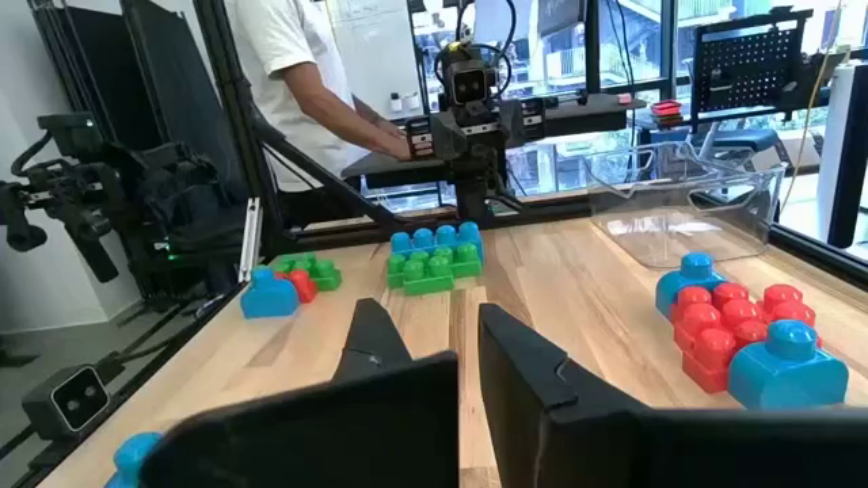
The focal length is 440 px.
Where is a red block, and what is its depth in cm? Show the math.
Pixel: (707, 359)
Edges: (701, 386), (715, 328)
Apparent size = √((715 - 701)² + (386 - 328)²) = 60 px
True size ≈ 4.5 cm
Distance = focal length · true size / apparent size = 440 · 4.5 / 60 = 33.0 cm
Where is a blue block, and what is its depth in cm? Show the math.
Pixel: (697, 275)
Edges: (655, 302), (712, 264)
Apparent size = √((712 - 655)² + (302 - 264)²) = 69 px
True size ≈ 6.3 cm
Distance = focal length · true size / apparent size = 440 · 6.3 / 69 = 40.2 cm
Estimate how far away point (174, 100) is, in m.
2.360
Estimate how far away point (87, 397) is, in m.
0.383
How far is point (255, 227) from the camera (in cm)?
73.2
